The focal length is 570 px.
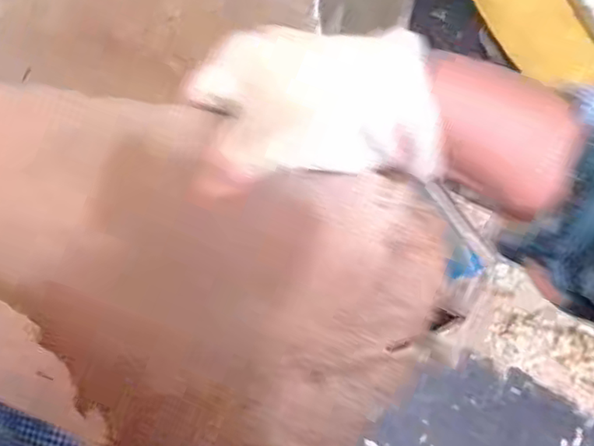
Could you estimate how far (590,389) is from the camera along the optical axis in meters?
1.111

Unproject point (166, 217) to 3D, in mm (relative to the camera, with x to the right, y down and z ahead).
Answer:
(-78, -3, 326)

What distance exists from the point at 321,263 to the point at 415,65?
0.113 m

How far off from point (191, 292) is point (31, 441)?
0.225 m

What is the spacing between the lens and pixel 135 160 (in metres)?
0.308

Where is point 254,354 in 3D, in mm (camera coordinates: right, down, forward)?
(-28, 77, 343)

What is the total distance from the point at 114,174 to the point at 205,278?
8.1 cm

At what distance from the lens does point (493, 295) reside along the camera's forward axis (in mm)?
1098

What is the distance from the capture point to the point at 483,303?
110.1 cm

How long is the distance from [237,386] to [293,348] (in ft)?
0.169

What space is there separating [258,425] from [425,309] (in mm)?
125

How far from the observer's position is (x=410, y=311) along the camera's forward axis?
32.0 cm

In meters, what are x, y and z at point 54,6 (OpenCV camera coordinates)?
(-0.384, -0.343, 0.843)

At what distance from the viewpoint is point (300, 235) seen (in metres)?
0.302

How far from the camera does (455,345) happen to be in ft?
3.553

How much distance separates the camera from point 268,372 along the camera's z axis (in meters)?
0.343

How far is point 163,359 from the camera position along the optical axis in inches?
14.21
